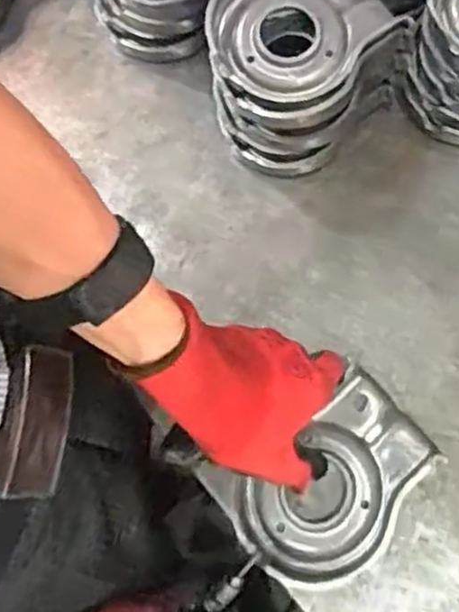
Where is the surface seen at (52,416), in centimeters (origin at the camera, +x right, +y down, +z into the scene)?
(-8.4, 5.2, 38.0)

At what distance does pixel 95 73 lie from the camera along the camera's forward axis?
1.907 ft

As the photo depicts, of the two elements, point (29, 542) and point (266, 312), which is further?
point (266, 312)

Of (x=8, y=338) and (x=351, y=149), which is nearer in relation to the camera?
(x=8, y=338)

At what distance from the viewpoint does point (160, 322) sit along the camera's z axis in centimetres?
35.3

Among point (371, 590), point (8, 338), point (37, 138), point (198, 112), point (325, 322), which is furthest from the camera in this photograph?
point (198, 112)

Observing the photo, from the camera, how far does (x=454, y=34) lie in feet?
1.472

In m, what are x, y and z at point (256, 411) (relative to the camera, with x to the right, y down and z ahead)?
(0.016, 0.055, 0.399)

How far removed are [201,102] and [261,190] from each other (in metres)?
0.094

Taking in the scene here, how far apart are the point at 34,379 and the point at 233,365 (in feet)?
0.315

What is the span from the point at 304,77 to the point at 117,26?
0.195 meters

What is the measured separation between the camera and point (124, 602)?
1.481ft

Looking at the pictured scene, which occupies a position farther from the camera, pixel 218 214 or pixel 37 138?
pixel 218 214

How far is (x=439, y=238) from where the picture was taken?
511 millimetres

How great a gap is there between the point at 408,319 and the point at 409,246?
0.181ft

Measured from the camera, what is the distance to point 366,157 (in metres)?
0.531

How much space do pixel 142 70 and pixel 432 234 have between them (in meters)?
0.274

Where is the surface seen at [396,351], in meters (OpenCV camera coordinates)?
(0.117, 0.031, 0.493)

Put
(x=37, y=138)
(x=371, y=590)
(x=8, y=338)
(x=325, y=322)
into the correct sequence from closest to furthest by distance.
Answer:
1. (x=37, y=138)
2. (x=8, y=338)
3. (x=371, y=590)
4. (x=325, y=322)

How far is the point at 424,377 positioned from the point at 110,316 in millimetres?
242

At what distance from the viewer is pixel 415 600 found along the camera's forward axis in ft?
1.491

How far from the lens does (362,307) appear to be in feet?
1.651

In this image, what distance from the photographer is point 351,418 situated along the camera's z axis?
18.62 inches
